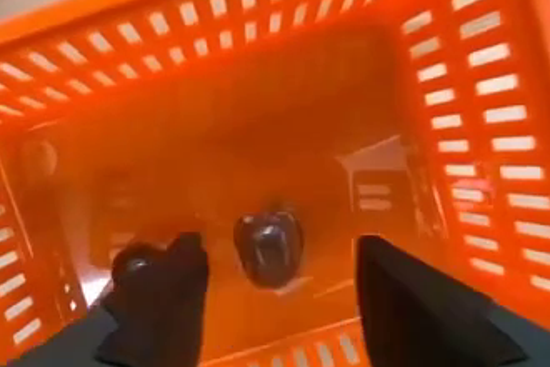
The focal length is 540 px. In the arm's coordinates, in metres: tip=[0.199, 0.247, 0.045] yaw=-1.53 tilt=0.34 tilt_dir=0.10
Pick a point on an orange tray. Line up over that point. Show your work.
Orange tray: at (320, 74)
Spot straight below the gripper: (276, 233)
Error right in the image ≈ 0.014 m
Error up in the image ≈ 0.046 m
Image right, in the arm's axes = (cos(yaw), sin(yaw)) = (cos(-1.53), sin(-1.53)) = (0.041, -0.999)
Image up, in the arm's axes = (-sin(yaw), cos(yaw)) = (0.999, 0.041)
Move = error right × image right + error up × image up = 0.014 × (0.041, -0.999) + 0.046 × (0.999, 0.041) = (0.047, -0.012) m
New position = tip + move = (0.199, 0.247) + (0.047, -0.012) = (0.246, 0.235) m
Length of the move = √(0.047² + (-0.012)²) = 0.049 m
Already lined up (within 0.02 m)? 0.049 ≥ 0.02, so no
